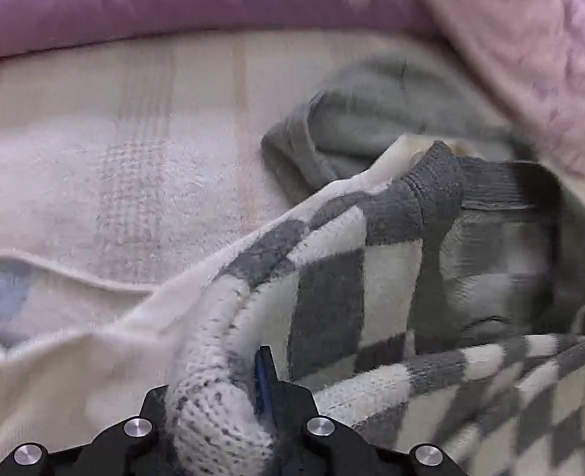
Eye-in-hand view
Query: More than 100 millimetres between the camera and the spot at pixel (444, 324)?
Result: Yes
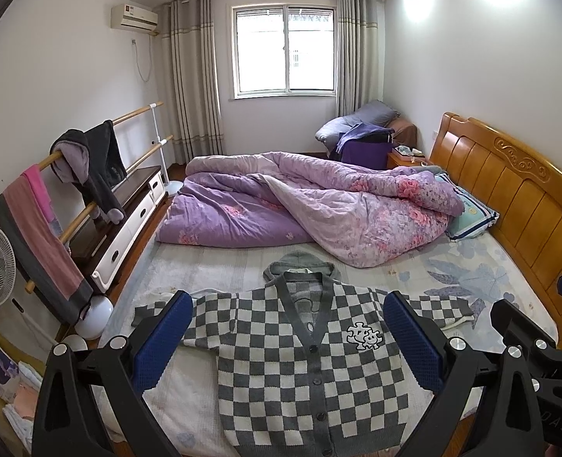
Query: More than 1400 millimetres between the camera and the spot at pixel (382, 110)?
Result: Yes
